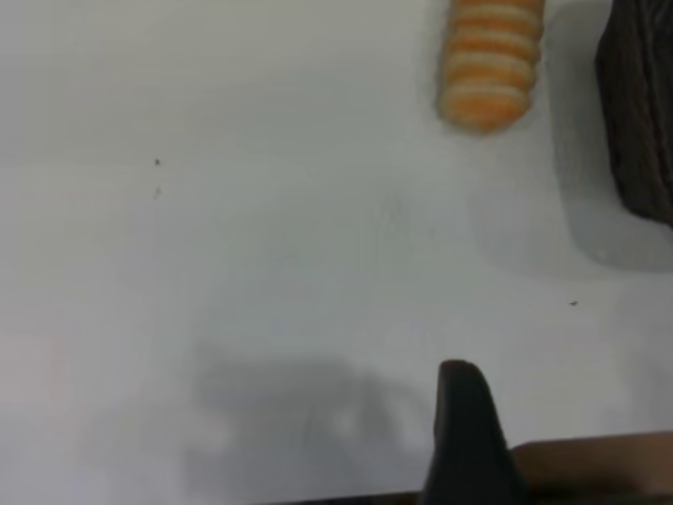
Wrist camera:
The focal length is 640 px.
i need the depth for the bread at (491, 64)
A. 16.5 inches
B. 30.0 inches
A
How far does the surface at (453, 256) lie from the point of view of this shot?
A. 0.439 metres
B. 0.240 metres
A
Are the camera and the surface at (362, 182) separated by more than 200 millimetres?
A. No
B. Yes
B
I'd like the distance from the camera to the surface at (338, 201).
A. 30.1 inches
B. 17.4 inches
B
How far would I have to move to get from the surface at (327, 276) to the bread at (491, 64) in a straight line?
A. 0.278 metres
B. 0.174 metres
B
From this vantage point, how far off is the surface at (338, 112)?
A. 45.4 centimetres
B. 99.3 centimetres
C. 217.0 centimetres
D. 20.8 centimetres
A
